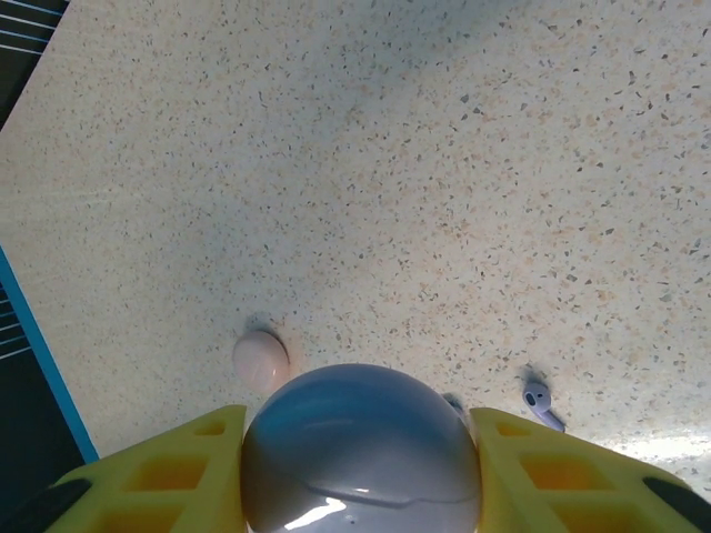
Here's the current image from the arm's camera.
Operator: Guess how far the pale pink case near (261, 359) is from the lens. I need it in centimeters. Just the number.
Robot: 32.3
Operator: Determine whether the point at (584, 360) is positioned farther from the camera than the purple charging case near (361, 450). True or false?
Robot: true
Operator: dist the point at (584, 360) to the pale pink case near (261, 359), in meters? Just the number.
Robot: 0.214
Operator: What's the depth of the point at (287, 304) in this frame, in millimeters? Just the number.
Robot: 322
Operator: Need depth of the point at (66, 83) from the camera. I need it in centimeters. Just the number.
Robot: 40.0
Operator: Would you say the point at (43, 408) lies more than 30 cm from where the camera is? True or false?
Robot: true
